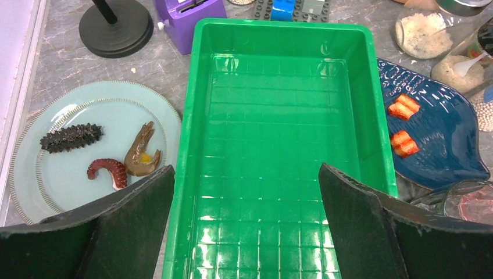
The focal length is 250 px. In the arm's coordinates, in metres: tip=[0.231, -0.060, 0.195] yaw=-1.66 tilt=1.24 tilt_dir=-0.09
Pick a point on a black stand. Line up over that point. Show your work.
Black stand: at (115, 27)
Going straight down, the gripper lands at: (246, 206)
Error right in the image ≈ -0.208 m
Error up in the image ≈ 0.273 m
Image right, in the arm's axes = (cos(yaw), sin(yaw)) = (cos(-1.66), sin(-1.66)) = (-0.089, -0.996)
Image up, in the arm's axes = (-sin(yaw), cos(yaw)) = (0.996, -0.089)
Move = error right × image right + error up × image up = -0.208 × (-0.089, -0.996) + 0.273 × (0.996, -0.089) = (0.290, 0.183) m
Target = tip + move = (0.231, -0.060) + (0.290, 0.183) = (0.521, 0.123) m
Distance to move = √(0.290² + 0.183²) = 0.343 m
Lined up before the move (within 0.02 m)? 0.343 ≥ 0.02, so no
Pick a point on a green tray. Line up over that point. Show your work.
Green tray: at (285, 113)
Going straight down, the gripper lands at: (246, 206)
Error right in the image ≈ 0.056 m
Error up in the image ≈ 0.131 m
Image right, in the arm's axes = (cos(yaw), sin(yaw)) = (cos(-1.66), sin(-1.66)) = (-0.089, -0.996)
Image up, in the arm's axes = (-sin(yaw), cos(yaw)) = (0.996, -0.089)
Move = error right × image right + error up × image up = 0.056 × (-0.089, -0.996) + 0.131 × (0.996, -0.089) = (0.125, -0.067) m
Target = tip + move = (0.231, -0.060) + (0.125, -0.067) = (0.356, -0.127) m
Distance to move = √(0.125² + (-0.067)²) = 0.142 m
Lined up before the move (within 0.02 m)? 0.142 ≥ 0.02, so no
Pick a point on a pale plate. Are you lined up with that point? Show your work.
Pale plate: at (115, 104)
Going straight down, the gripper lands at: (246, 206)
Error right in the image ≈ -0.188 m
Error up in the image ≈ 0.140 m
Image right, in the arm's axes = (cos(yaw), sin(yaw)) = (cos(-1.66), sin(-1.66)) = (-0.089, -0.996)
Image up, in the arm's axes = (-sin(yaw), cos(yaw)) = (0.996, -0.089)
Move = error right × image right + error up × image up = -0.188 × (-0.089, -0.996) + 0.140 × (0.996, -0.089) = (0.156, 0.175) m
Target = tip + move = (0.231, -0.060) + (0.156, 0.175) = (0.387, 0.115) m
Distance to move = √(0.156² + 0.175²) = 0.234 m
Lined up (within 0.02 m)? 0.234 ≥ 0.02, so no
